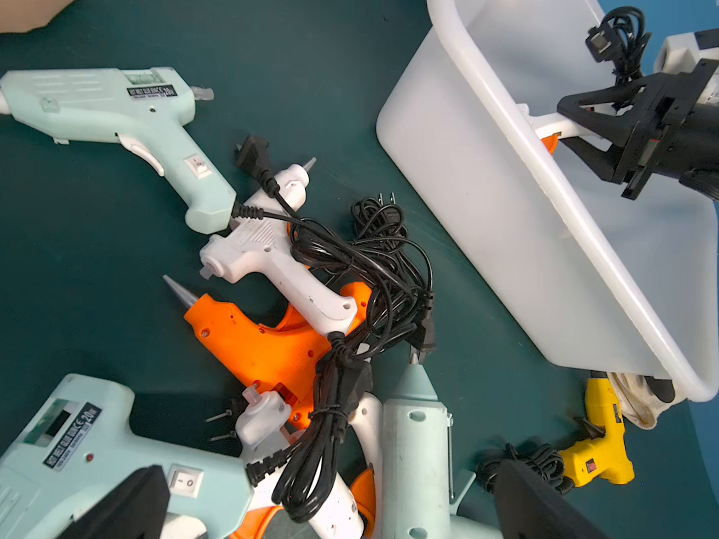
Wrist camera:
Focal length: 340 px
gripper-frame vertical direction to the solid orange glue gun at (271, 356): down
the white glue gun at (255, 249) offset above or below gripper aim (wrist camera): 6 millimetres up
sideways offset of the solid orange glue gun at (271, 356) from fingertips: 38 millimetres left
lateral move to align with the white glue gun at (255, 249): 49 millimetres left
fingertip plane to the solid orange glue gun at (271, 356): 101 millimetres
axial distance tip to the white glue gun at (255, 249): 134 millimetres
